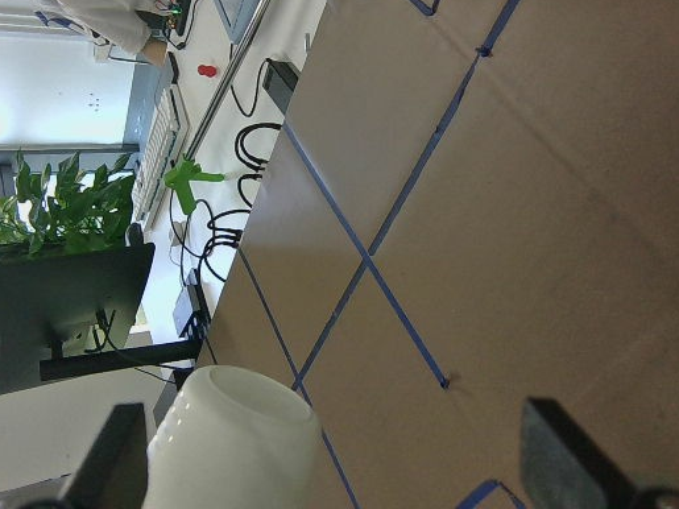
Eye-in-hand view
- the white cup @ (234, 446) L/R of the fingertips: Left
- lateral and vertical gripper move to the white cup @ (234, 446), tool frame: Left 3.1 centimeters and down 3.9 centimeters
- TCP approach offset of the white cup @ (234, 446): 5.8 centimeters
